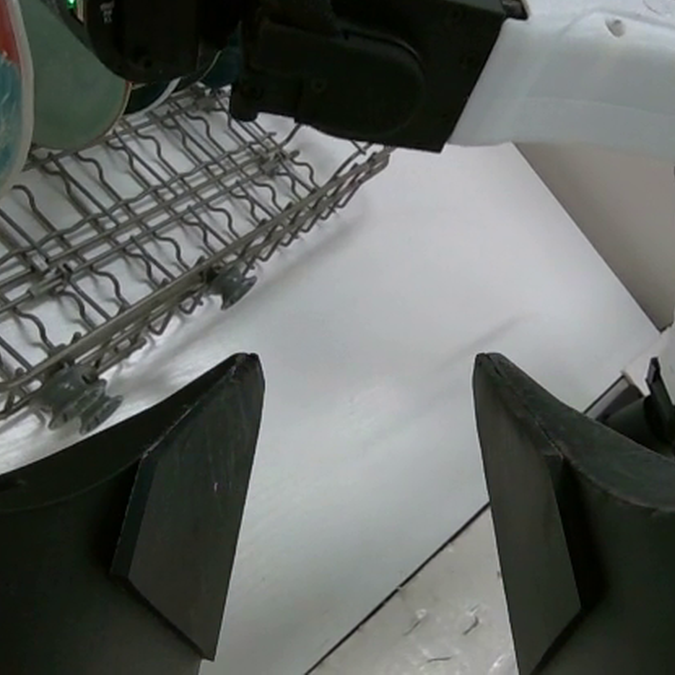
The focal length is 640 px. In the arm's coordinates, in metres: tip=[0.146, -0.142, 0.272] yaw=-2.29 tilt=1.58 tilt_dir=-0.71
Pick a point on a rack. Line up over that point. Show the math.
Rack: at (4, 308)
Where the gripper would land: (102, 609)
Gap right in the picture ≈ -0.101 m
Gap up in the picture ≈ 0.150 m
Picture right, in the arm's axes = (cos(yaw), sin(yaw)) = (cos(-2.29), sin(-2.29)) = (-0.659, -0.752)
Picture up, in the arm's axes = (-sin(yaw), cos(yaw)) = (0.752, -0.659)
Move = gap right × picture right + gap up × picture up = -0.101 × (-0.659, -0.752) + 0.150 × (0.752, -0.659) = (0.179, -0.023) m
Goal = tip + move = (0.146, -0.142) + (0.179, -0.023) = (0.325, -0.165) m
Distance to move = √(0.179² + (-0.023)²) = 0.180 m
Already lined up (within 0.02 m)? 0.180 ≥ 0.02, so no
